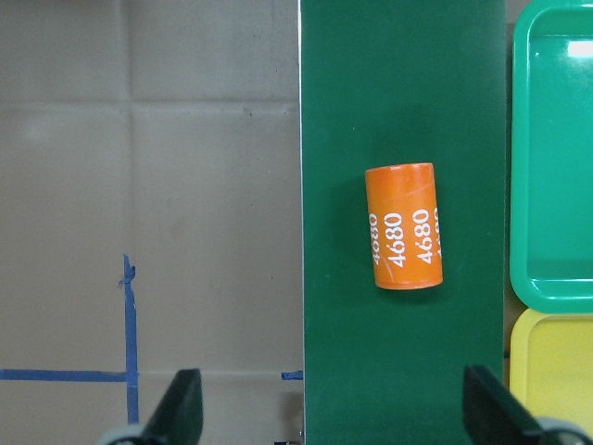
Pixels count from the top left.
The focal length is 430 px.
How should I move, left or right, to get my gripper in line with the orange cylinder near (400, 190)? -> right
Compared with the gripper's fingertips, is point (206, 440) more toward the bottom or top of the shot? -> bottom
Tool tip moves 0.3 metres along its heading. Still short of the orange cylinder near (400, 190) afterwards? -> no
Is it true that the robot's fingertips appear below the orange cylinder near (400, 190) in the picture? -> yes
